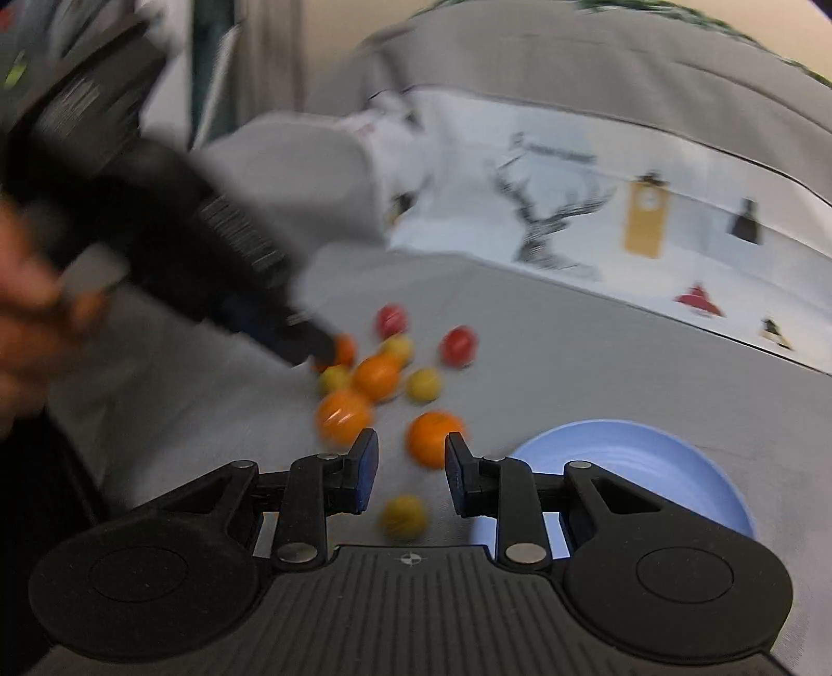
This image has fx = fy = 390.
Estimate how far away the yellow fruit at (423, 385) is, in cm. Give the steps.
Actual size: about 2.6 cm
Edges: (406, 385), (442, 385)
Size in the image = 442 - 406 = 36 px
Distance = focal length * actual size / size in the image = 390 * 2.6 / 36 = 28.2 cm
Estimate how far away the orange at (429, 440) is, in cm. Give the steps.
Actual size: about 3.7 cm
Edges: (417, 460), (448, 413)
Size in the image = sqrt((448 - 417)^2 + (460 - 413)^2) = 56 px
Distance = focal length * actual size / size in the image = 390 * 3.7 / 56 = 25.8 cm
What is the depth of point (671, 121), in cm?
39.6
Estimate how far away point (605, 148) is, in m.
0.462
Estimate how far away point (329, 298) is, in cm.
40.2
